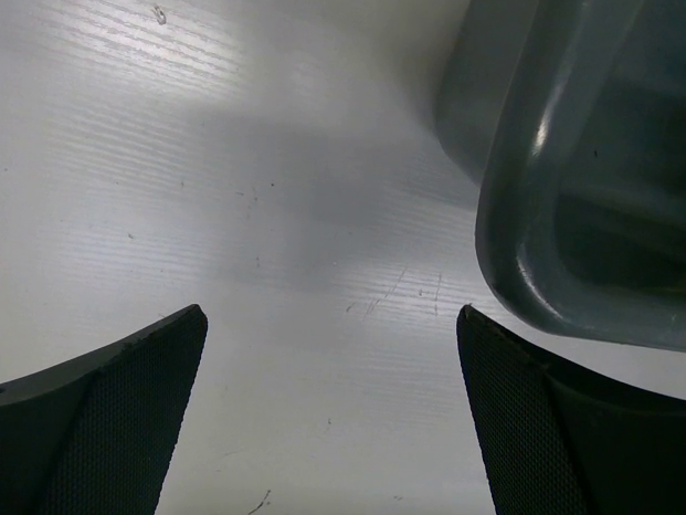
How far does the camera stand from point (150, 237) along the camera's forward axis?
0.248 m

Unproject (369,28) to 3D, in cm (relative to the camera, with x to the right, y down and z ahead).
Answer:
(1.4, -11.6, 22.0)

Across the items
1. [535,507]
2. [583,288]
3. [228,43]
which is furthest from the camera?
[228,43]

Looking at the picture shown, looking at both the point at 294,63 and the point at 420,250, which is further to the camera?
the point at 420,250

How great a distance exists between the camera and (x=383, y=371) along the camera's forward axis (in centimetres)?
32.1

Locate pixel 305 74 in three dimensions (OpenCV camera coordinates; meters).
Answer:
(-0.019, -0.094, 0.225)

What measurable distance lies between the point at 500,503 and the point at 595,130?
23.7 cm

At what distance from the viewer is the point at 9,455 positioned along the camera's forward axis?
0.213ft

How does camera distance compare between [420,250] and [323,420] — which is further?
[323,420]

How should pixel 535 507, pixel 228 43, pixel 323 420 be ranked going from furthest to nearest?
pixel 323 420
pixel 228 43
pixel 535 507

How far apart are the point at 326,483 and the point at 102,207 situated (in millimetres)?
279

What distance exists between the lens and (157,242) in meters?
0.250

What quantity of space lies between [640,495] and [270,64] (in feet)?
0.726

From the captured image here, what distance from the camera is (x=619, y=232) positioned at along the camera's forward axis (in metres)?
0.294

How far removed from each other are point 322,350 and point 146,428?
0.199 meters

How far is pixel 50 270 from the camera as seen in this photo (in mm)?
246

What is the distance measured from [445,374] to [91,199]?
0.266 metres

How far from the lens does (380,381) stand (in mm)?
325

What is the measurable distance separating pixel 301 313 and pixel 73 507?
8.18 inches

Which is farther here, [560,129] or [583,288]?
[583,288]

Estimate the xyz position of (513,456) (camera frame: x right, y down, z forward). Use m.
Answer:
(0.040, 0.047, 0.100)

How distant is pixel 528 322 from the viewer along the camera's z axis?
0.129m

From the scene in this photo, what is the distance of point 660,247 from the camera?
30.5 centimetres
